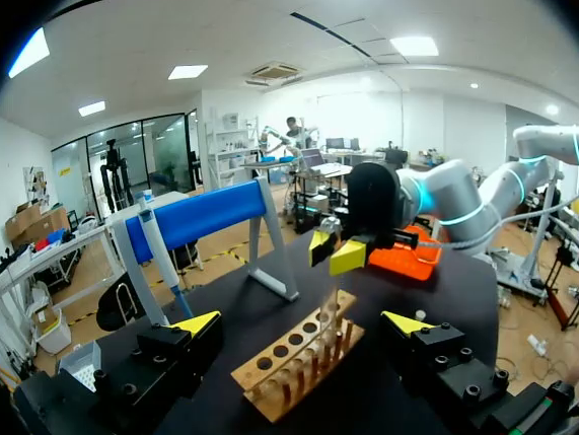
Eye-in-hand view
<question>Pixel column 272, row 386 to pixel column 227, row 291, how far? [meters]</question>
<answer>Roughly 0.29 meters.</answer>
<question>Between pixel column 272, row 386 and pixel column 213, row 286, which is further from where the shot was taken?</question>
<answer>It would be pixel column 213, row 286.</answer>
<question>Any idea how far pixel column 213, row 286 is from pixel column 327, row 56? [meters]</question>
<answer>3.81 meters</answer>
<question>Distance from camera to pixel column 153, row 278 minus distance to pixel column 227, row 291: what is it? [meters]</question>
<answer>Looks like 1.33 meters.</answer>
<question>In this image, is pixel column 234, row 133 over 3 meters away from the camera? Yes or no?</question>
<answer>yes</answer>
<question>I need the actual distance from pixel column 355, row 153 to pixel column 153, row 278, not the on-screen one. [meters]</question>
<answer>Around 4.98 meters.</answer>
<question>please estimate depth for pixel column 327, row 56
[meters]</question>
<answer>I'd say 2.85 meters.</answer>
